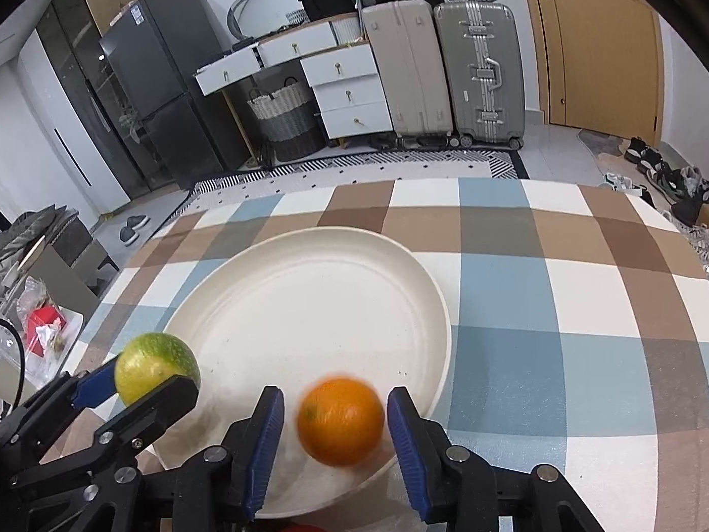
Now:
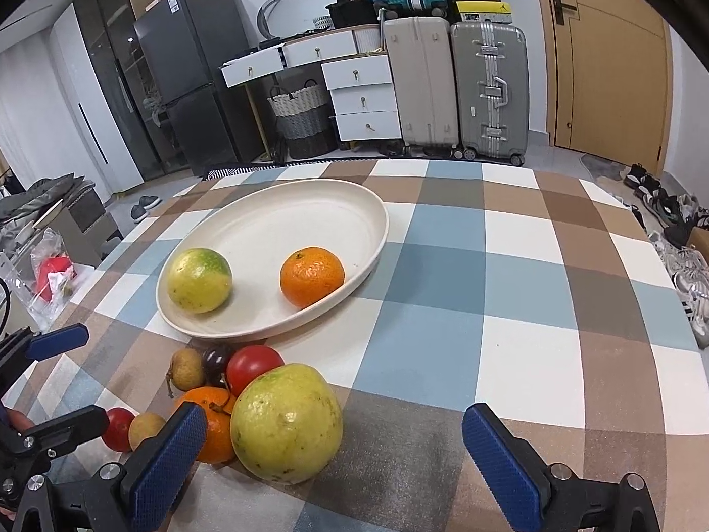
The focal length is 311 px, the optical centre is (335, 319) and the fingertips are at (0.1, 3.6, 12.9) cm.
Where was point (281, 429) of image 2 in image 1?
out of view
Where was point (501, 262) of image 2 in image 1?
[579, 349]
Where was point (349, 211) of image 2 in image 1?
[376, 273]
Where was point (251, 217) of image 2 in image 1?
[247, 284]
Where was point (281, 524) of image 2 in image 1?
out of view
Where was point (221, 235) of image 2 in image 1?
[211, 314]
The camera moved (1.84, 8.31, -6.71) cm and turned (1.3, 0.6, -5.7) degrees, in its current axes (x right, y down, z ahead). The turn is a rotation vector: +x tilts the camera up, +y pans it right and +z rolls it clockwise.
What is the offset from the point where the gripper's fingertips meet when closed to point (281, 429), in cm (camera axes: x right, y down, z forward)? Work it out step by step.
Match in image 1: out of view, so can't triangulate
Depth by eye ≈ 12.0 cm
Right of the camera ≈ -2.2 cm
Down from the camera ≈ 4.5 cm
Offset = (right, down, depth) - fingertips = (-2.2, 4.5, 12.0) - (0.1, 3.6, 12.9) = (-2.3, 0.9, -0.9) cm
Would closing now pinch that exact spot? maybe
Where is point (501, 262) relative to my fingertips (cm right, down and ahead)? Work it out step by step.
Match in image 1: (579, 349)
Lens distortion: too large to triangulate
Depth by eye ≈ 22.2 cm
Right of the camera ≈ 13.4 cm
Down from the camera ≈ -4.6 cm
Offset = (right, down, depth) - fingertips = (13.4, -4.6, 22.2) - (0.1, 3.6, 12.9) = (13.3, -8.2, 9.3) cm
Would closing now pinch that exact spot? no
